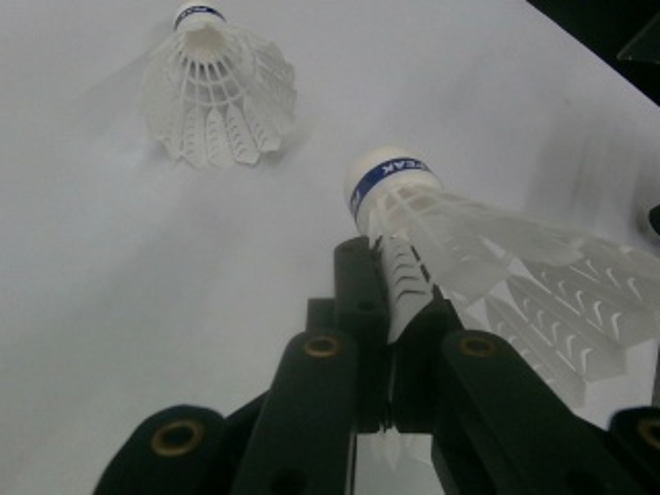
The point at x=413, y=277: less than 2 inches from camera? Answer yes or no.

No

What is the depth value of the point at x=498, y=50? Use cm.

The point at x=498, y=50 sits about 31.7 centimetres away.

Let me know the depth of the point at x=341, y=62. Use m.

About 0.256 metres.

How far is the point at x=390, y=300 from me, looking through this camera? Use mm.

Close to 85 millimetres.

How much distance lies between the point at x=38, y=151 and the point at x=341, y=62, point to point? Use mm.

It's about 161 millimetres.

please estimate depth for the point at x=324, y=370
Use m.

0.066 metres, roughly.

